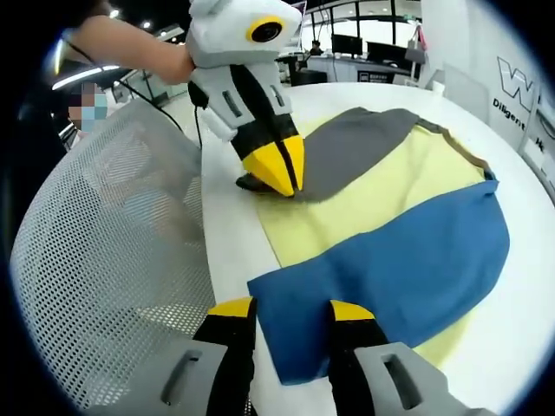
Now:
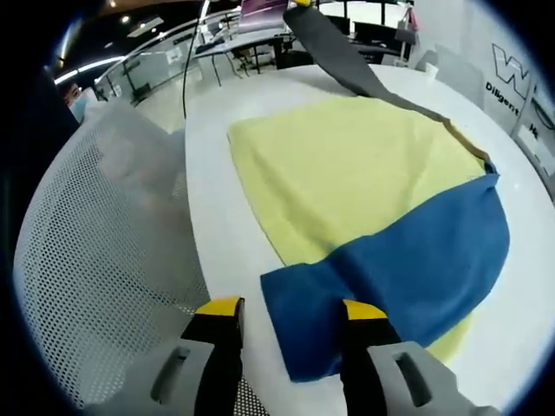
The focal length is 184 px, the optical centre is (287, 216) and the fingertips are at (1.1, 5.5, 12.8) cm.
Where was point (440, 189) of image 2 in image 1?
[436, 193]
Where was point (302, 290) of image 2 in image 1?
[293, 291]
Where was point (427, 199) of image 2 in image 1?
[422, 202]
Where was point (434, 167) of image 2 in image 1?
[431, 174]
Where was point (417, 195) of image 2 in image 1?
[413, 198]
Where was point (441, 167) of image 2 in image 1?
[439, 174]
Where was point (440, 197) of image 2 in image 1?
[436, 200]
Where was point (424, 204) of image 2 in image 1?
[419, 205]
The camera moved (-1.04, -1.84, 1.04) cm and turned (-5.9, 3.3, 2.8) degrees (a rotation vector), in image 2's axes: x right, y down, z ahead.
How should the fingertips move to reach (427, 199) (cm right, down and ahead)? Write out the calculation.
Match in image 1: (422, 202)
Lens distortion: large, but it mostly cancels out here
With the camera's turn undone = (422, 202) rotated by (5.9, -3.3, -2.8) degrees = (407, 177)
Parallax in y = 177 - 199 = -22 px
Pixels from centre = 177 - 216 = -39 px
Depth = (focal length * move down - pixels from centre * move ahead) / parallax = (184 * (-1.84) - (-39) * 1.04) / (-22) = (-338.56 - (-40.56)) / (-22) = -298 / (-22) = 13.5 cm
Right of the camera: about 13.0 cm
Down from the camera: about -1.6 cm
Offset = (right, down, depth) - fingertips = (13.0, -1.6, 13.5) - (1.1, 5.5, 12.8) = (11.9, -7.1, 0.7) cm
Between the fingers? no
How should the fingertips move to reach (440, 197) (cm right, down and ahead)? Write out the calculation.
Match in image 1: (436, 200)
Lens distortion: large, but it mostly cancels out here
With the camera's turn undone = (436, 200) rotated by (5.9, -3.3, -2.8) degrees = (420, 175)
Parallax in y = 175 - 197 = -22 px
Pixels from centre = 175 - 216 = -41 px
Depth = (focal length * move down - pixels from centre * move ahead) / parallax = (184 * (-1.84) - (-41) * 1.04) / (-22) = (-338.56 - (-42.64)) / (-22) = -295.92 / (-22) = 13.5 cm
Right of the camera: about 15.2 cm
Down from the camera: about -2.0 cm
Offset = (right, down, depth) - fingertips = (15.2, -2.0, 13.5) - (1.1, 5.5, 12.8) = (14.1, -7.5, 0.7) cm
Between the fingers? no
